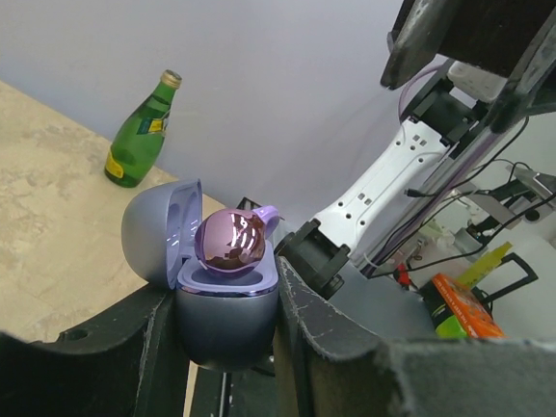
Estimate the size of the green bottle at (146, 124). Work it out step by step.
Actual size ≈ 18.8 cm
Endpoints: (117, 184), (173, 72)
Size in pixels = √((173 - 117)² + (184 - 72)²) = 125 px
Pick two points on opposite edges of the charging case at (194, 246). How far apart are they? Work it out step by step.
Actual size ≈ 5.2 cm
Endpoints: (156, 187), (264, 354)
Size in pixels = √((264 - 156)² + (354 - 187)²) = 199 px
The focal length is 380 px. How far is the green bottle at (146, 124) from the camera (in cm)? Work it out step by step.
Depth = focal length × actual size / size in pixels = 380 × 18.8 / 125 = 57.2 cm
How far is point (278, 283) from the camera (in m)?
0.104
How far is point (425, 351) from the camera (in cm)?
3.4
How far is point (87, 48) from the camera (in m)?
0.633
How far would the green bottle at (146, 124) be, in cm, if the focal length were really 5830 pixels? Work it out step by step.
Depth = focal length × actual size / size in pixels = 5830 × 18.8 / 125 = 876.8 cm
